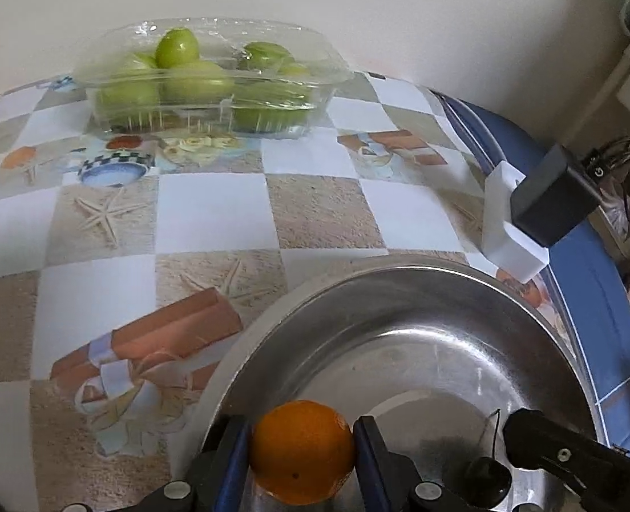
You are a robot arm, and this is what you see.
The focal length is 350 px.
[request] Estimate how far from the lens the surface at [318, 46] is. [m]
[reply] 0.278 meters
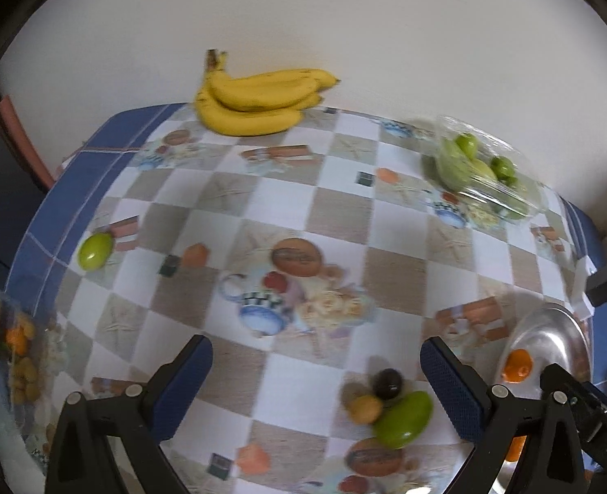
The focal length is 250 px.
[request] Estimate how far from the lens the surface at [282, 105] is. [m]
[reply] 0.313 meters
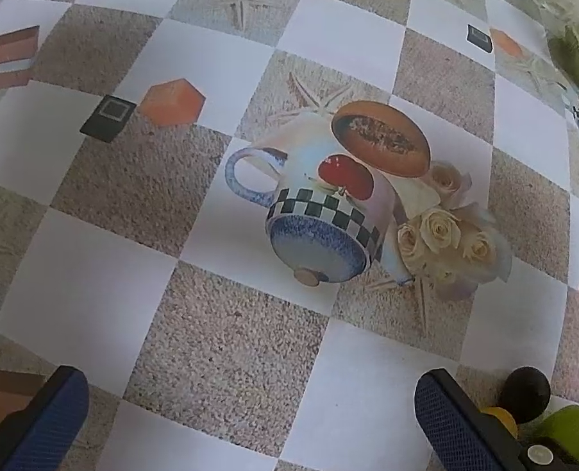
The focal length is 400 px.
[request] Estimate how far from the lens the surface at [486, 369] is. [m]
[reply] 0.165 meters
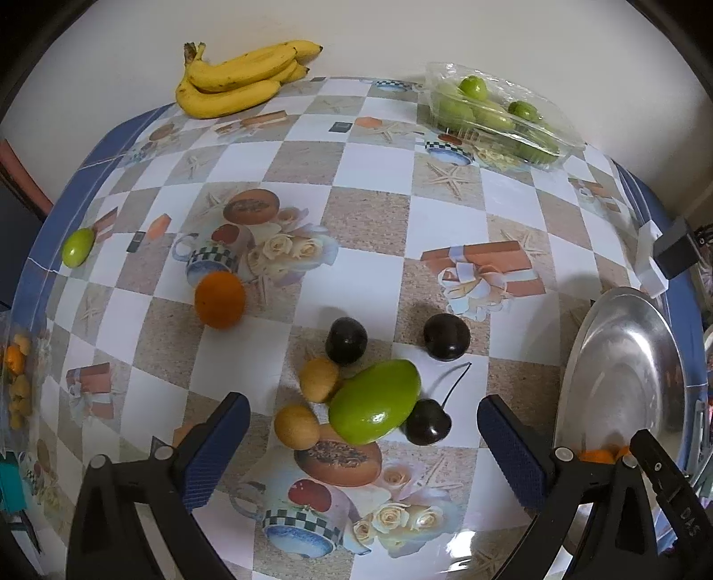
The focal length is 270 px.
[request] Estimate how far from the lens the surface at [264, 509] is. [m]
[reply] 0.134 meters
